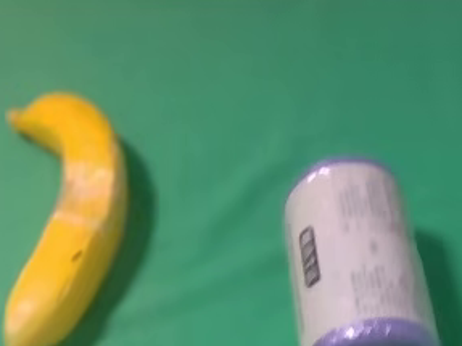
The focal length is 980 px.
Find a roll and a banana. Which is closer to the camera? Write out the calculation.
Roll: pixel (367, 330), depth ≈ 41.6 cm
Banana: pixel (70, 261), depth ≈ 48.7 cm
Depths: 41.6 < 48.7
Answer: roll
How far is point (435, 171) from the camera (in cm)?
57.6
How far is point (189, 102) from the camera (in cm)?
61.8
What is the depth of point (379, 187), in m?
0.48
